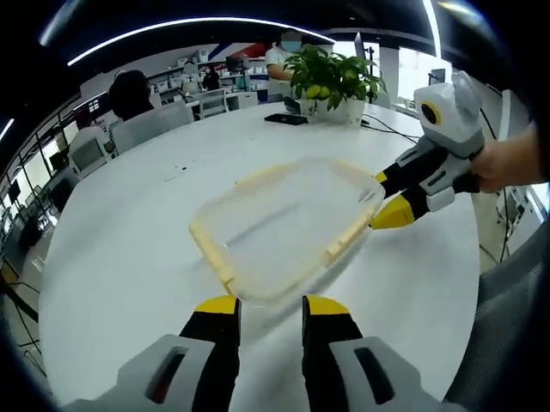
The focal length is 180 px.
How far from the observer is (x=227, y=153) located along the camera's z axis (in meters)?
0.42

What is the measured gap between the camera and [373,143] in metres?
0.45

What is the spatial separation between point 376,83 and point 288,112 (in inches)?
17.71

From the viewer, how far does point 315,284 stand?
0.17 metres

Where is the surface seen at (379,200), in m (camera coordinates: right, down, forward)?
(0.105, -0.012, 0.156)

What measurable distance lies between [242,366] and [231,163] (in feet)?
1.17

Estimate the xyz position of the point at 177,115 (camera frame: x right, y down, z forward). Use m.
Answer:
(-0.534, -0.549, 0.818)

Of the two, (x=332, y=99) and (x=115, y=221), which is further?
(x=332, y=99)

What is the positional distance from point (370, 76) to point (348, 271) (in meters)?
0.67

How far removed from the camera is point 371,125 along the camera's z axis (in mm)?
628

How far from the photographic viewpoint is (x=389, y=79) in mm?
2453

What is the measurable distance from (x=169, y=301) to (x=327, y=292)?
6.34 inches

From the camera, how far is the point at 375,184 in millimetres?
175

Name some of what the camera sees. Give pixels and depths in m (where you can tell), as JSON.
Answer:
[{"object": "clear container", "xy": [288, 225]}, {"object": "dark phone", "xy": [286, 119], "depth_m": 0.616}]

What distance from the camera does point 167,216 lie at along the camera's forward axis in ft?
0.83

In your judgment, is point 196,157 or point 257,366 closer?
point 257,366

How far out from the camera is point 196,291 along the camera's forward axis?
6.42 inches

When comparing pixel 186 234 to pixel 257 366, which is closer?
pixel 257 366
